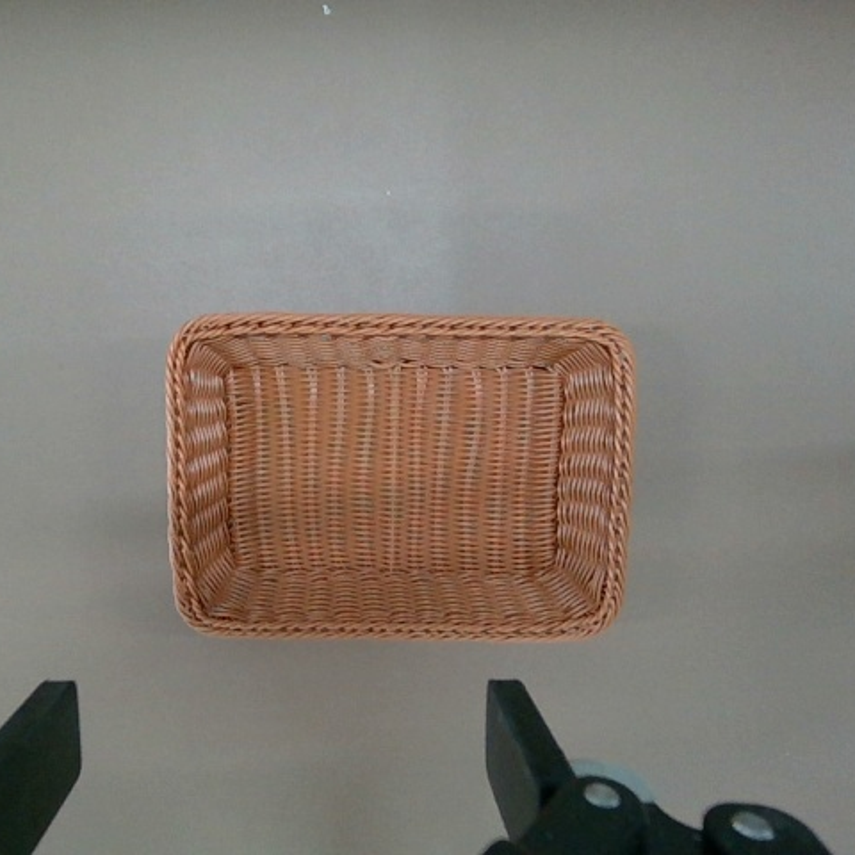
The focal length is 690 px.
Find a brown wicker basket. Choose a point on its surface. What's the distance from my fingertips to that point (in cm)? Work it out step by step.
Where the fingertips would meet: pixel (284, 696), depth ≈ 16.4 cm
Brown wicker basket: pixel (403, 476), depth ≈ 57.1 cm
Ahead = object depth − fingertip depth = 57.1 − 16.4 = 40.7 cm
Right of the fingertips ≈ 7.2 cm
Down from the fingertips ≈ -2.8 cm
Total distance = √(ahead² + right² + down²) = √(40.7² + 7.2² + (-2.8)²) = 41.4 cm
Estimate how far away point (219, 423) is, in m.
0.557
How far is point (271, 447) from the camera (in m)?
0.569
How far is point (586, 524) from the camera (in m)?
0.542
